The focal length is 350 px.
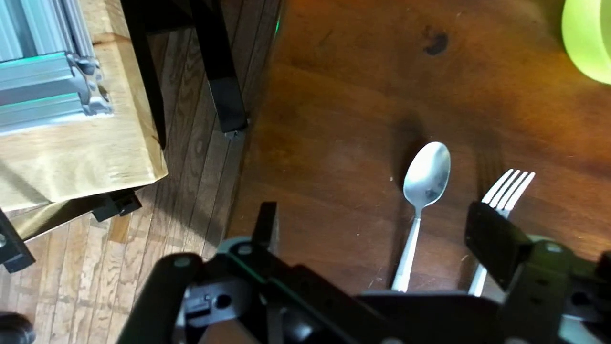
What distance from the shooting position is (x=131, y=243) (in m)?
1.135

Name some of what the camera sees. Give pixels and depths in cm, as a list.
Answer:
- silver spoon [426, 176]: 28.1 cm

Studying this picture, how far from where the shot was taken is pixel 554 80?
10.77 inches

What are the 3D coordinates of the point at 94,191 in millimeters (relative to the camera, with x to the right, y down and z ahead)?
(-156, 13, 257)

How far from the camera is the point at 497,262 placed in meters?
0.134

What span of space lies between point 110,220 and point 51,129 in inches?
39.14

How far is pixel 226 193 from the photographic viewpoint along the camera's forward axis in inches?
43.91

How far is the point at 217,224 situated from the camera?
1.140 m

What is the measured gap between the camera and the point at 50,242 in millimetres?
1113

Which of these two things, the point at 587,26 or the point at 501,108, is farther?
the point at 501,108

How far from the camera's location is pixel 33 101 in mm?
225

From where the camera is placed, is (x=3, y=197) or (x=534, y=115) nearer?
(x=3, y=197)

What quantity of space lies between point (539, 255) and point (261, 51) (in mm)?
1000

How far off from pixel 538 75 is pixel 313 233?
0.710 ft

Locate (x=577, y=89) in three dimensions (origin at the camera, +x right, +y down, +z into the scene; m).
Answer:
(0.212, -0.067, 0.276)

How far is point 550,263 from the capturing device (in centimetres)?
10.5

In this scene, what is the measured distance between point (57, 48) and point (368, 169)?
230mm

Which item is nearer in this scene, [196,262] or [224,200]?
[196,262]
